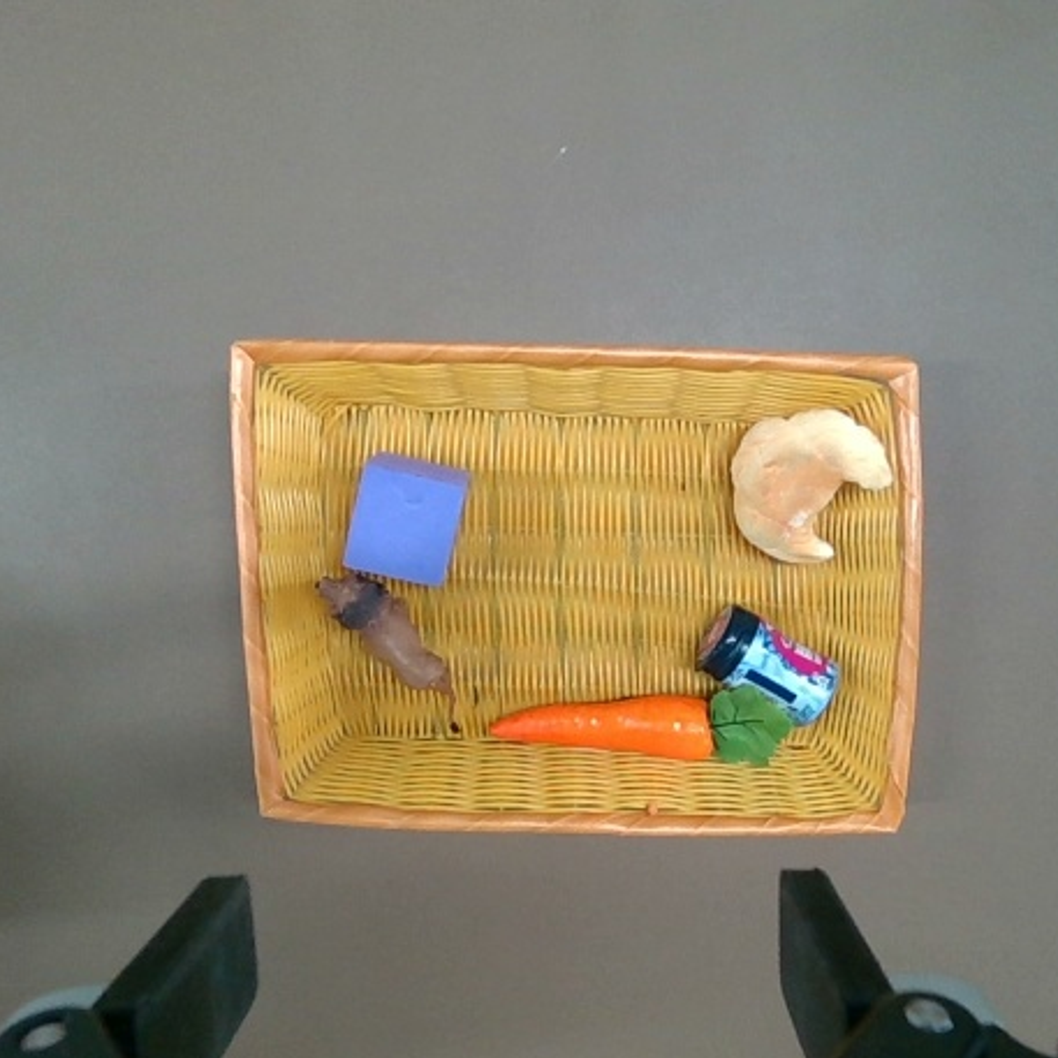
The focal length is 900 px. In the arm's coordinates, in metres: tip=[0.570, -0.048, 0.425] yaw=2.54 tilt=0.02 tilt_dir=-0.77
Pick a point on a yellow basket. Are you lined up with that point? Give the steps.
Yellow basket: at (603, 554)
Going straight down, the gripper lands at: (568, 578)
Offset right in the picture ≈ 0.023 m
Offset up in the picture ≈ 0.016 m
Picture right, in the arm's axes = (cos(yaw), sin(yaw)) = (cos(2.54), sin(2.54)) = (-0.824, 0.566)
Picture up, in the arm's axes = (-sin(yaw), cos(yaw)) = (-0.566, -0.824)
Move = offset right · picture right + offset up · picture up = 0.023 · (-0.824, 0.566) + 0.016 · (-0.566, -0.824) = (-0.028, 0.000) m
New position = tip + move = (0.570, -0.048) + (-0.028, 0.000) = (0.542, -0.048) m
Length of the move = √((-0.028)² + 0.000²) = 0.028 m
Lined up (within 0.02 m)? 0.028 ≥ 0.02, so no
